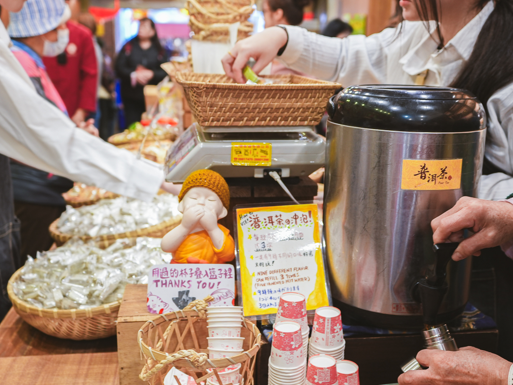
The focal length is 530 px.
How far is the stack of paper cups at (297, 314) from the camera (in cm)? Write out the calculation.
Edge pixels: (297, 292), (304, 355)
True size ≈ 10.6 cm
Size in pixels = √((304 − 297)² + (355 − 292)²) = 63 px
Distance = focal length × true size / size in pixels = 530 × 10.6 / 63 = 89.2 cm
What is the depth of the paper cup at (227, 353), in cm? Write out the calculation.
Edge pixels: (208, 350), (242, 352)
True size ≈ 5.9 cm
Size in pixels = √((242 − 208)² + (352 − 350)²) = 34 px
Distance = focal length × true size / size in pixels = 530 × 5.9 / 34 = 92.0 cm
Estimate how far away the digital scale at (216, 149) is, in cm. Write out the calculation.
Edge pixels: (166, 154), (324, 147)
True size ≈ 35.6 cm
Size in pixels = √((324 − 166)² + (154 − 147)²) = 158 px
Distance = focal length × true size / size in pixels = 530 × 35.6 / 158 = 119.4 cm
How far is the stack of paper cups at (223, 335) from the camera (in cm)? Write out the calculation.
Edge pixels: (225, 306), (225, 357)
True size ≈ 8.8 cm
Size in pixels = 357 − 306 = 51 px
Distance = focal length × true size / size in pixels = 530 × 8.8 / 51 = 91.5 cm
